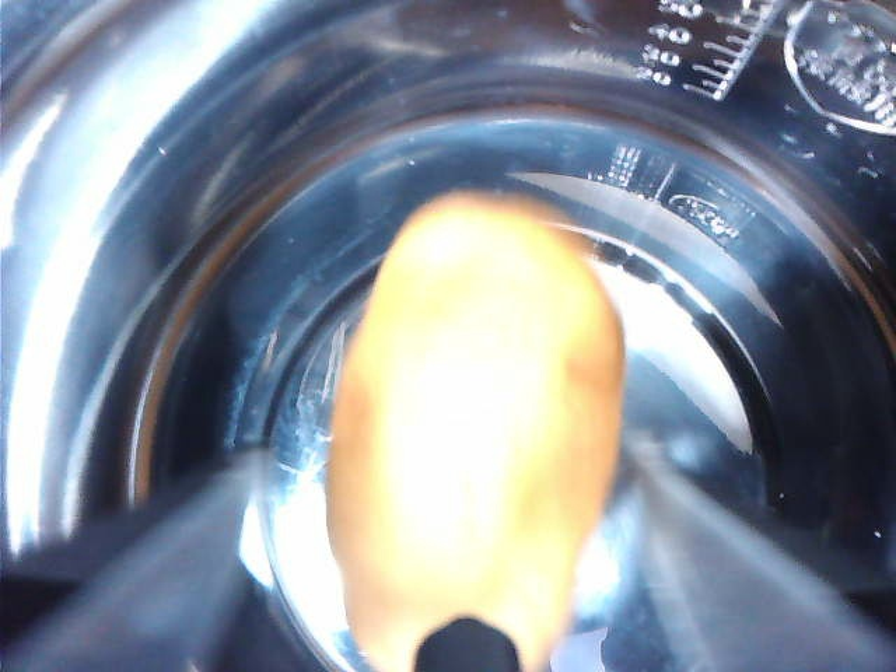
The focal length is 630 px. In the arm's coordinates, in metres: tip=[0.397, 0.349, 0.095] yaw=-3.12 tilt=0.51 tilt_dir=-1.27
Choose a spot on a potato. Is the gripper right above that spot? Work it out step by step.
Potato: pixel (476, 464)
Going straight down, the gripper lands at: (458, 455)
Offset right in the picture ≈ 0.009 m
Offset up in the picture ≈ 0.003 m
Picture right, in the arm's axes = (cos(yaw), sin(yaw)) = (cos(-3.12), sin(-3.12)) = (-1.000, -0.022)
Picture up, in the arm's axes = (-sin(yaw), cos(yaw)) = (0.022, -1.000)
Move = offset right × picture right + offset up × picture up = 0.009 × (-1.000, -0.022) + 0.003 × (0.022, -1.000) = (-0.009, -0.003) m
New position = tip + move = (0.397, 0.349) + (-0.009, -0.003) = (0.388, 0.346) m
Distance to move = √((-0.009)² + (-0.003)²) = 0.009 m
Lined up (within 0.02 m)? 0.009 < 0.02, so yes
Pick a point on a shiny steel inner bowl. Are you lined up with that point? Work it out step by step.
Shiny steel inner bowl: pixel (128, 280)
Going straight down, the gripper lands at: (458, 455)
Offset right in the picture ≈ -0.070 m
Offset up in the picture ≈ 0.037 m
Picture right, in the arm's axes = (cos(yaw), sin(yaw)) = (cos(-3.12), sin(-3.12)) = (-1.000, -0.022)
Picture up, in the arm's axes = (-sin(yaw), cos(yaw)) = (0.022, -1.000)
Move = offset right × picture right + offset up × picture up = -0.070 × (-1.000, -0.022) + 0.037 × (0.022, -1.000) = (0.071, -0.035) m
New position = tip + move = (0.397, 0.349) + (0.071, -0.035) = (0.468, 0.314) m
Distance to move = √(0.071² + (-0.035)²) = 0.079 m
Lined up (within 0.02 m)? 0.079 ≥ 0.02, so no
